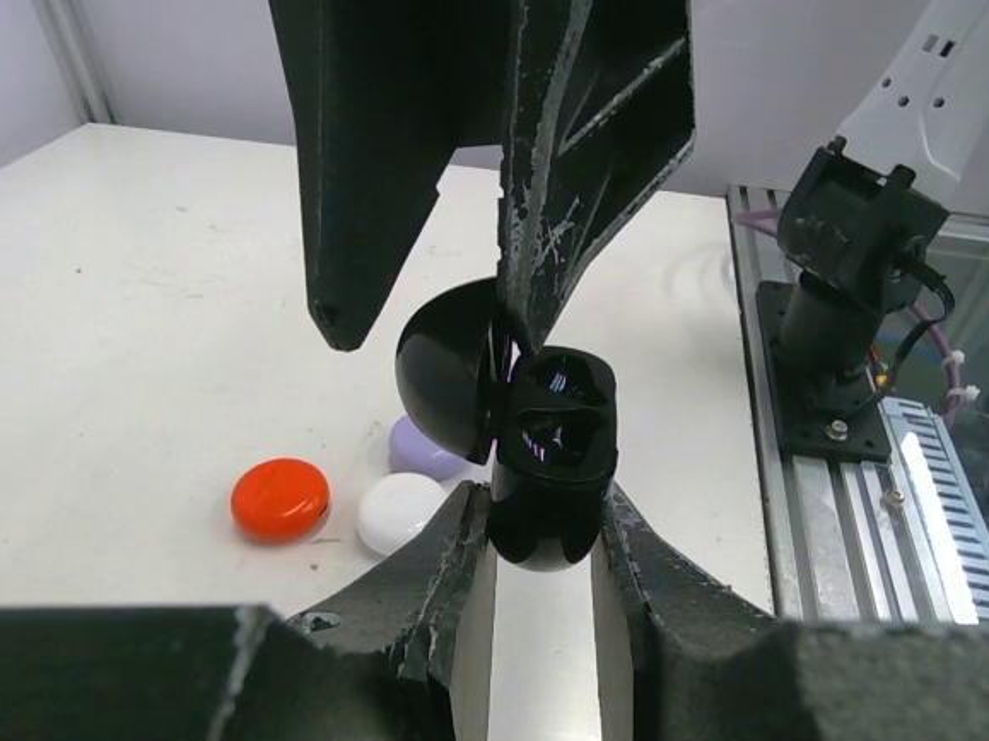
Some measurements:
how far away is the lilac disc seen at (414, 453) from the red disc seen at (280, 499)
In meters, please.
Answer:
My estimate is 0.074 meters.
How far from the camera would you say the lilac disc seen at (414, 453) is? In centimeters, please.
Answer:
Approximately 37.5 centimeters.
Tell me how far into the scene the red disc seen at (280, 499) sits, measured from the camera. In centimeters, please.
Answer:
34.3 centimeters from the camera.
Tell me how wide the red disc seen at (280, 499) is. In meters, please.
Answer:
Probably around 0.047 meters.
